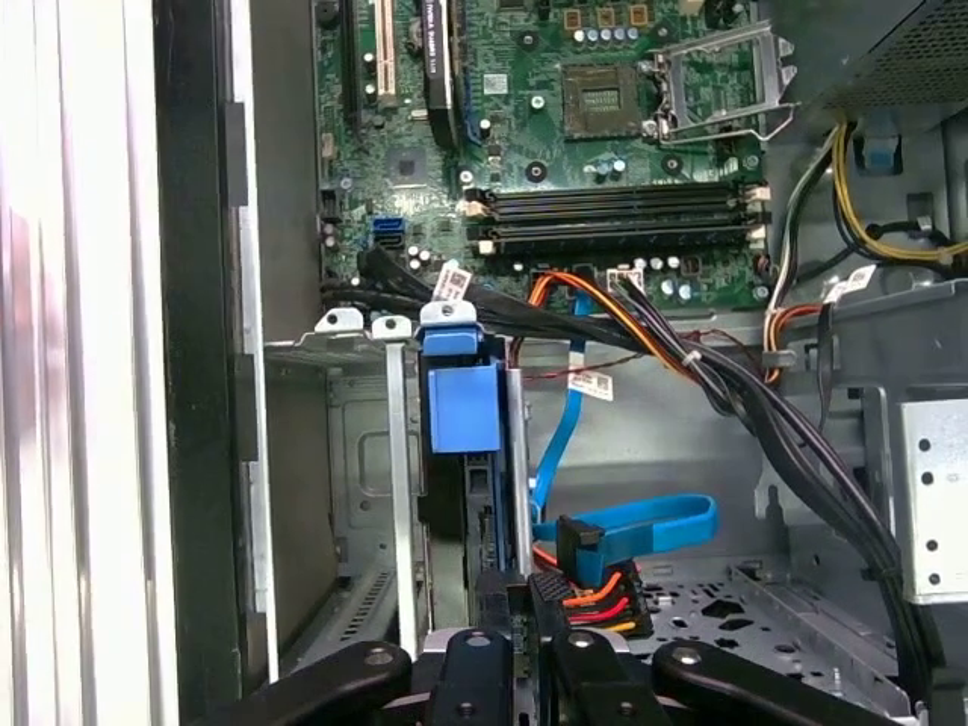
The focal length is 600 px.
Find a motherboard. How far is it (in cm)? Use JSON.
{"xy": [495, 132], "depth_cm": 33.4}
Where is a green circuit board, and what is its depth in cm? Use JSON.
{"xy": [525, 64], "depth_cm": 33.5}
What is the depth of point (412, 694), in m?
0.10
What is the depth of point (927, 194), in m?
0.34
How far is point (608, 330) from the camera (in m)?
0.28
